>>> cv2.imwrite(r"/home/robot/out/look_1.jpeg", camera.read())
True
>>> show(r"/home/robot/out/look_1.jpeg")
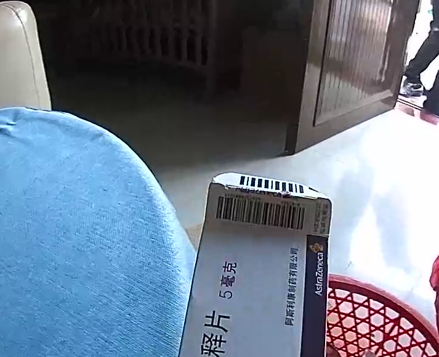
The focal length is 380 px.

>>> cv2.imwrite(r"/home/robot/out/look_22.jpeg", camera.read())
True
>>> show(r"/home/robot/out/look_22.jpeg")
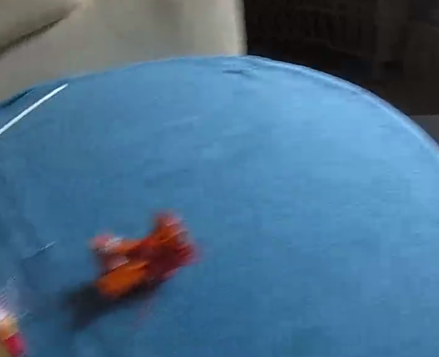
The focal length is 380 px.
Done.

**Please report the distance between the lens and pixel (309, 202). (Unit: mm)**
About 315 millimeters from the camera.

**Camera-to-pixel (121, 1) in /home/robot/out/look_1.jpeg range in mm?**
Roughly 2026 millimeters from the viewpoint.

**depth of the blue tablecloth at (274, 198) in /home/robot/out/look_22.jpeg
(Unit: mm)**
The blue tablecloth at (274, 198) in /home/robot/out/look_22.jpeg sits about 325 millimeters away.

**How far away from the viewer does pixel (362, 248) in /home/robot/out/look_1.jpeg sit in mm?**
It's 1124 millimeters away.

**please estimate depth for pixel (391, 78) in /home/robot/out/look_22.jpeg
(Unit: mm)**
That's 1904 millimeters.

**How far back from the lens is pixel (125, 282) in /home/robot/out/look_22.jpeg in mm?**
Roughly 248 millimeters from the viewpoint.

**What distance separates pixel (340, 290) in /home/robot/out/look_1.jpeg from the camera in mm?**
The depth is 325 millimeters.

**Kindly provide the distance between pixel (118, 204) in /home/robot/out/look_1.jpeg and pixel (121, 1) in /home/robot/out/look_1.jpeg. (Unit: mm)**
2073 millimeters

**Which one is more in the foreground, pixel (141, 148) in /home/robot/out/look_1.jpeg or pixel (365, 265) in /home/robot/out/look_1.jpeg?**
Should be pixel (365, 265) in /home/robot/out/look_1.jpeg.

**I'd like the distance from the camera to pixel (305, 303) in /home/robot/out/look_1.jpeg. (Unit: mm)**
Pixel (305, 303) in /home/robot/out/look_1.jpeg sits about 111 millimeters away.

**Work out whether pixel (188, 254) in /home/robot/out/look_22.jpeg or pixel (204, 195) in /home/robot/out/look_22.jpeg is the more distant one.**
Pixel (204, 195) in /home/robot/out/look_22.jpeg is the farther one.

